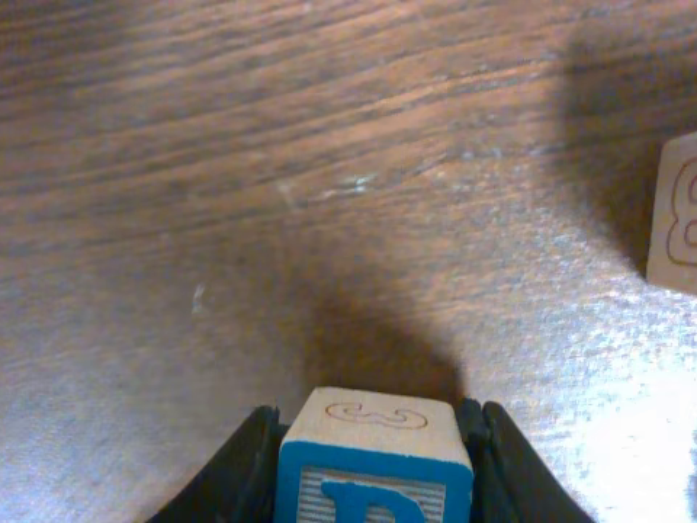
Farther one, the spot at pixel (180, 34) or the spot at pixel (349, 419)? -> The farther one is the spot at pixel (180, 34).
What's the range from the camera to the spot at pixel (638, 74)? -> 95 mm, roughly.
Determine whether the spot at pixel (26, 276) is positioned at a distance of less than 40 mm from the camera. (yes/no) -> no
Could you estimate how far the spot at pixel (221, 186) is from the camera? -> That's 105 mm.
